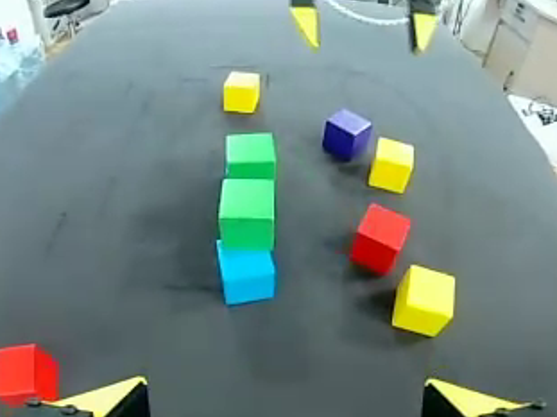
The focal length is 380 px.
Operator: Which direction of camera yaw, right or left, would take the yellow cube @ (423, 301) farther from the middle of the image?
Robot: Left
Operator: With the least rotation, the arm should get the yellow cube @ (423, 301) off the edge of the image. Should the camera yaw right or left?
Robot: Left
Operator: Reading this image like a line of Arabic text, which would you reach first, the green cube @ (244, 199) or the red cube @ (380, 238)?
Robot: The red cube
Operator: From the camera's view, the space between the green cube @ (244, 199) and the purple cube @ (348, 131) lies on which side of the green cube @ (244, 199), left or right?
Robot: Right
Operator: Using a heat-style depth colormap where near is light and far is dark, would the purple cube @ (348, 131) or the green cube @ (244, 199) be the darker patch? Answer the purple cube @ (348, 131) or the green cube @ (244, 199).
Robot: The purple cube
